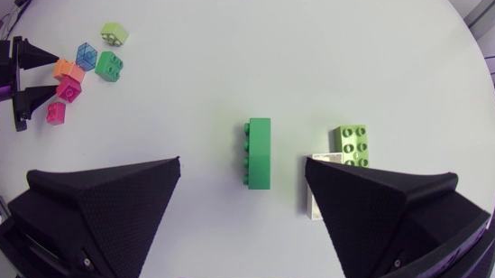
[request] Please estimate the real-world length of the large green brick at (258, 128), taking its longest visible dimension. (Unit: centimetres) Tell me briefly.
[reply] 6.1 cm.
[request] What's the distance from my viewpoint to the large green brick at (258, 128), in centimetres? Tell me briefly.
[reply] About 17.8 cm.
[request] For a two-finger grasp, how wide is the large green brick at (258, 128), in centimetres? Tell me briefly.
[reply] Maybe 1.8 cm.
